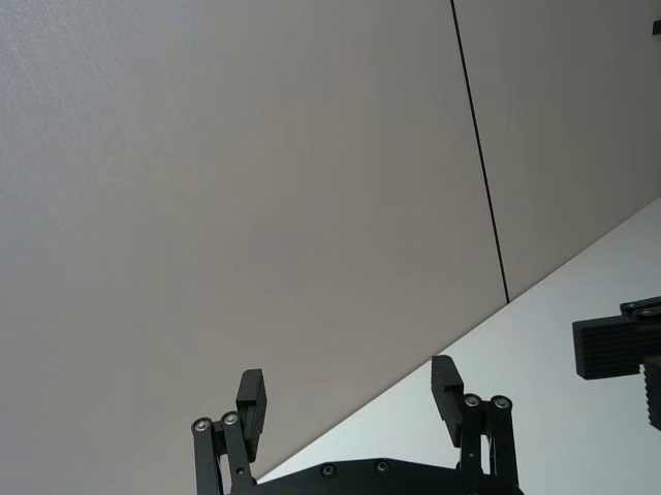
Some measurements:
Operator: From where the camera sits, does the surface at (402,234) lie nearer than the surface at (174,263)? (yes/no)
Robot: no
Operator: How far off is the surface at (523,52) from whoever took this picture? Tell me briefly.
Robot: 18.2 inches or so.
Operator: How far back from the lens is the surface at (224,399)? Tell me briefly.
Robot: Somewhere near 12.9 inches.
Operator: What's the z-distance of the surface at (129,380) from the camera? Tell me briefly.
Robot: 11.5 inches from the camera.
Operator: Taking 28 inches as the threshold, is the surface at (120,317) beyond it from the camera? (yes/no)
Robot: no
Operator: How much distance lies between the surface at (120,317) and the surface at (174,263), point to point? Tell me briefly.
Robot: Straight line: 2.0 inches.
